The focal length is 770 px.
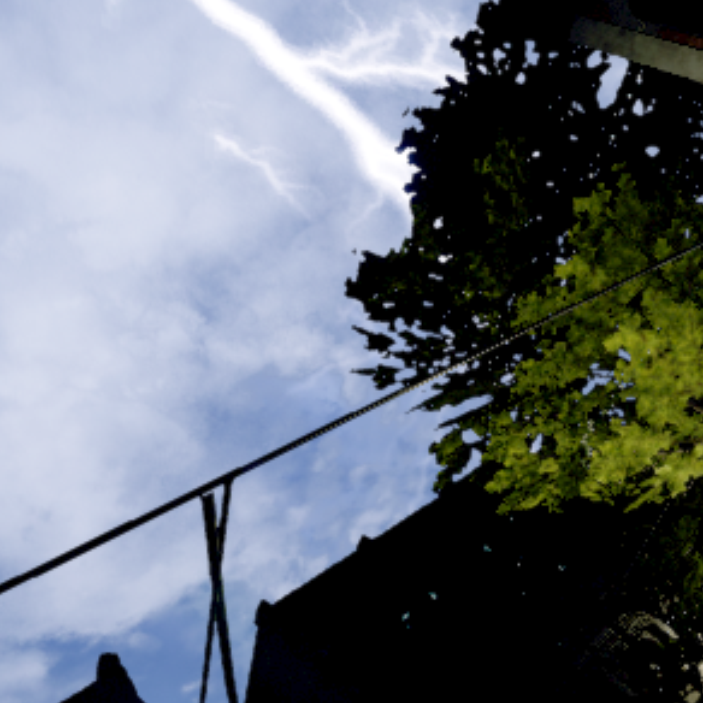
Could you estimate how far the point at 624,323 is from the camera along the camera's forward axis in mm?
9040

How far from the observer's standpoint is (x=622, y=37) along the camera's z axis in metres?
9.95

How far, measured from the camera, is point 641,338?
358 inches

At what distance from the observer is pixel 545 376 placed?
32.7 ft

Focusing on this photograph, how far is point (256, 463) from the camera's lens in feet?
9.28

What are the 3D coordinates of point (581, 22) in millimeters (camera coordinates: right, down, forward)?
(2784, -4023, 10231)

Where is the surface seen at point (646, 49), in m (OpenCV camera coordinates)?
(3.43, -3.52, 9.80)

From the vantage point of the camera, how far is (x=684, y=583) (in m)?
22.2

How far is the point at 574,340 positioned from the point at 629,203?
5.88ft

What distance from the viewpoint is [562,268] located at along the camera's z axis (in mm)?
9398

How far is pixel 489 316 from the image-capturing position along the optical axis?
35.1 ft

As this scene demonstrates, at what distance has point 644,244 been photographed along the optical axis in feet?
30.4

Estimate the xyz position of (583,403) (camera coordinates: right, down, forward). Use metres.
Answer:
(2.90, 0.72, 10.11)
